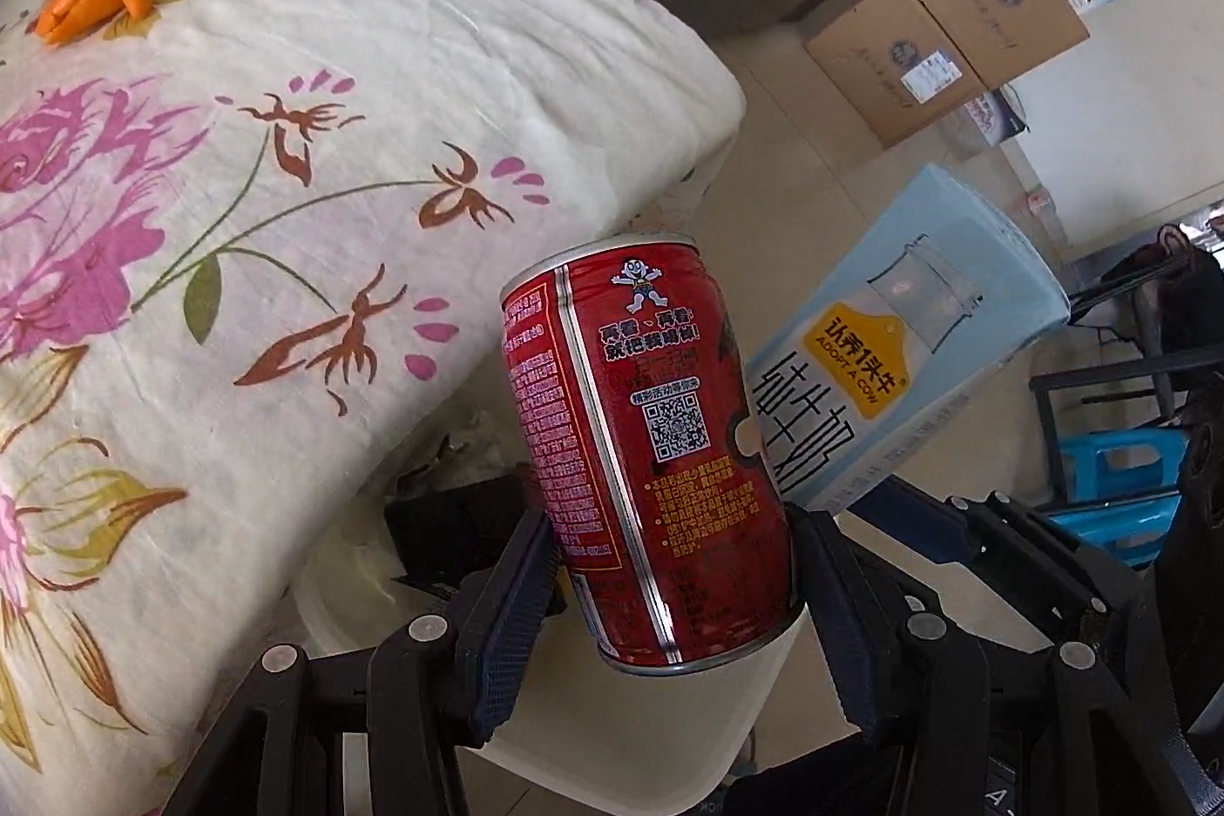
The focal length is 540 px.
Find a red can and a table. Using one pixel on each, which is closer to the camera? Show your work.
Red can: pixel (649, 452), depth ≈ 8.6 cm
Table: pixel (219, 320), depth ≈ 10.9 cm
Comparison: 8.6 < 10.9
Closer: red can
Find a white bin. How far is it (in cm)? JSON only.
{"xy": [611, 738], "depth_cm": 21.4}
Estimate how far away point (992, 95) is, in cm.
174.2
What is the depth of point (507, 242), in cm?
17.2
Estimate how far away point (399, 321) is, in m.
0.142
